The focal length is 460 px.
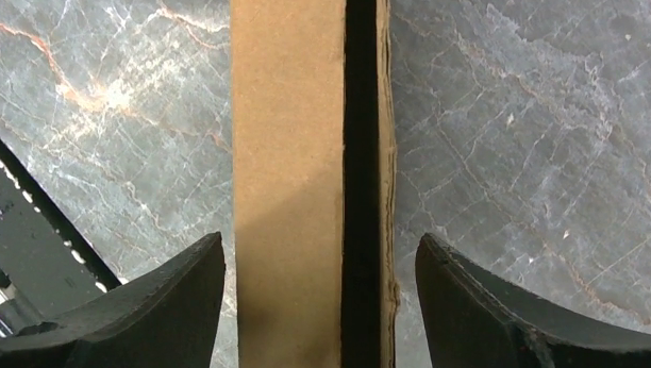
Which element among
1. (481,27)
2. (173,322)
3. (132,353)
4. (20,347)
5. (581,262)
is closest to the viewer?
(20,347)

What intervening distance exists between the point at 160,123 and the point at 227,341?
0.415 feet

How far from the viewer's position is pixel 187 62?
236 millimetres

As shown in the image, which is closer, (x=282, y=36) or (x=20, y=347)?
(x=20, y=347)

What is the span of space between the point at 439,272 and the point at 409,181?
134mm

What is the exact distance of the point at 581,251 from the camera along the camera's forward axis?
258mm

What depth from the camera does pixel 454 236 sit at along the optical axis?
254mm

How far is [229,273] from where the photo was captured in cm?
25.3

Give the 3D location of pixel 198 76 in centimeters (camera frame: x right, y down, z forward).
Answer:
(-6.5, -5.6, 23.7)

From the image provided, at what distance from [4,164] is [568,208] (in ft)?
1.00

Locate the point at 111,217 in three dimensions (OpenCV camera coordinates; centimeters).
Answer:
(-11.6, 1.8, 24.7)

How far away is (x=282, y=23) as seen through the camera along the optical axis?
0.355 ft

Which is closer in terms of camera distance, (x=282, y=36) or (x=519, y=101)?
(x=282, y=36)

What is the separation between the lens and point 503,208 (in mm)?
253

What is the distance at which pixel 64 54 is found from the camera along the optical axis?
0.766 feet

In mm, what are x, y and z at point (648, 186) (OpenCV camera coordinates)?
(179, 2, 254)

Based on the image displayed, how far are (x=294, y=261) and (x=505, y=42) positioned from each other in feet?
0.61

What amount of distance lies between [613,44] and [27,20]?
302 mm

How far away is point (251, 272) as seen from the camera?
0.393ft

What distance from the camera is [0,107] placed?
236mm

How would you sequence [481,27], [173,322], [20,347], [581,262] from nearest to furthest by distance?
1. [20,347]
2. [173,322]
3. [481,27]
4. [581,262]

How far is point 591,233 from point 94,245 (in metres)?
0.28

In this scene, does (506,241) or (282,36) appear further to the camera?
(506,241)
